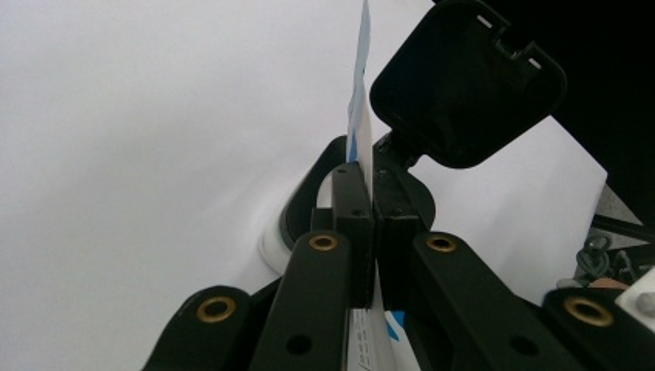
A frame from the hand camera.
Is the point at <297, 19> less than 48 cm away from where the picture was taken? yep
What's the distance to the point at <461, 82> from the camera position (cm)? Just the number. 15.8
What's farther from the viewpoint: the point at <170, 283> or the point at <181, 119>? point at <181, 119>
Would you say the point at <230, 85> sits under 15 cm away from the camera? nope
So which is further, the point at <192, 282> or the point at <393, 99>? point at <192, 282>
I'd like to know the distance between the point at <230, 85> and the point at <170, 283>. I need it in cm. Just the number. 15.3
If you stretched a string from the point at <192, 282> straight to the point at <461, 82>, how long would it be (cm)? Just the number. 19.0
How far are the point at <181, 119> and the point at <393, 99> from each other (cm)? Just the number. 15.4
